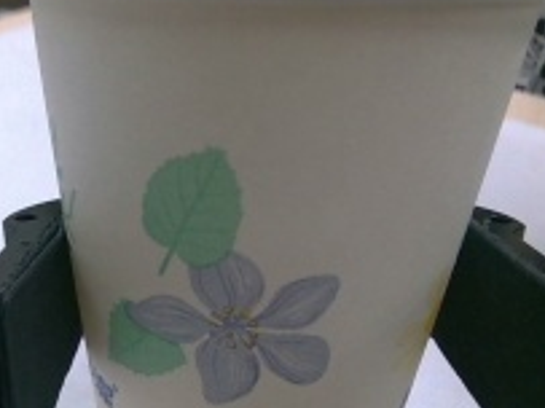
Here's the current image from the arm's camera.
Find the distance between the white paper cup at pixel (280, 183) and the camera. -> 6.3 cm
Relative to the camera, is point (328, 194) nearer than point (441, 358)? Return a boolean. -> True
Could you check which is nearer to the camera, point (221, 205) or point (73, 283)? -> Point (221, 205)
